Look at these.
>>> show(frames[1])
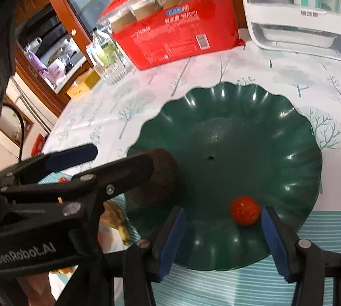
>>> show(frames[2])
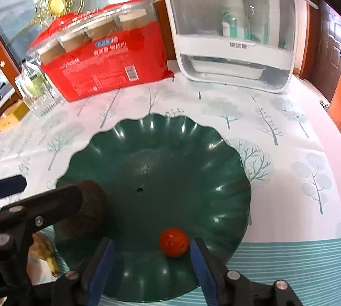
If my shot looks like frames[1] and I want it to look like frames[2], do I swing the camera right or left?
Right
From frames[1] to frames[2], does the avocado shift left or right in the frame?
Left
